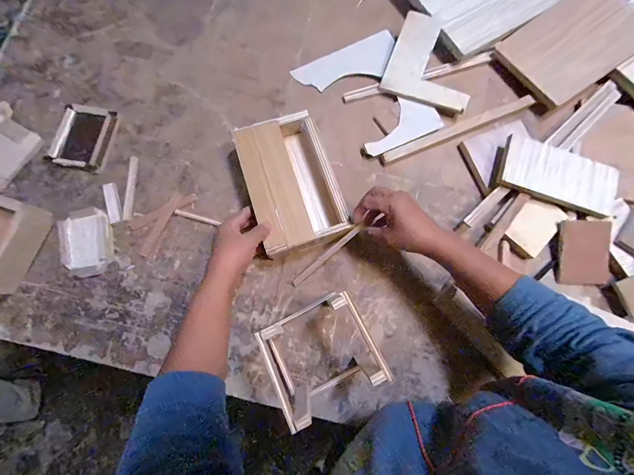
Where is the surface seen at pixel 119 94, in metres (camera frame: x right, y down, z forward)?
(-0.371, -0.269, 0.555)

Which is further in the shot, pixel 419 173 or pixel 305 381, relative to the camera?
pixel 419 173

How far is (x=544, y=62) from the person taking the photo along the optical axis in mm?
562

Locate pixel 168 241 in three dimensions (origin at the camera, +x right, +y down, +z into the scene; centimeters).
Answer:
(-25.1, 0.7, 50.0)

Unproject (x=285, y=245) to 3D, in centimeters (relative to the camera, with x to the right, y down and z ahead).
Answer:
(-4.9, 1.2, 45.4)

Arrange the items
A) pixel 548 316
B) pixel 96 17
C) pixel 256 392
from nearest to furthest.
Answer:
1. pixel 548 316
2. pixel 256 392
3. pixel 96 17

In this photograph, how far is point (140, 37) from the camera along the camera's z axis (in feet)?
1.912

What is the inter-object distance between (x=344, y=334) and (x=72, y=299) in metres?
0.442

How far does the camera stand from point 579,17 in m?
0.552

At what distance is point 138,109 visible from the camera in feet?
1.798

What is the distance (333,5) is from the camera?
59.9 cm

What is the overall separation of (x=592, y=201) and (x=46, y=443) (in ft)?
2.680

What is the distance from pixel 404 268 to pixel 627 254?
35.7cm

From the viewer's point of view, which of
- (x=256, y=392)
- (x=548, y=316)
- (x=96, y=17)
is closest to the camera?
(x=548, y=316)

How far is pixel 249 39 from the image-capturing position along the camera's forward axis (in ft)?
1.922

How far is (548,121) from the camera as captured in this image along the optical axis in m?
0.546

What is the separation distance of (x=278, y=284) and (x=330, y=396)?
19.2 centimetres

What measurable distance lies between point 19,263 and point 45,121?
0.260 m

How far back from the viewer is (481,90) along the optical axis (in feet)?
1.897

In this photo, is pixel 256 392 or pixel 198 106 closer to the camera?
pixel 256 392

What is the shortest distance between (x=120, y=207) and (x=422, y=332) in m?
0.547

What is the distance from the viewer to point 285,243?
45.5 centimetres

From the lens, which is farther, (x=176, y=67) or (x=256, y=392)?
(x=176, y=67)
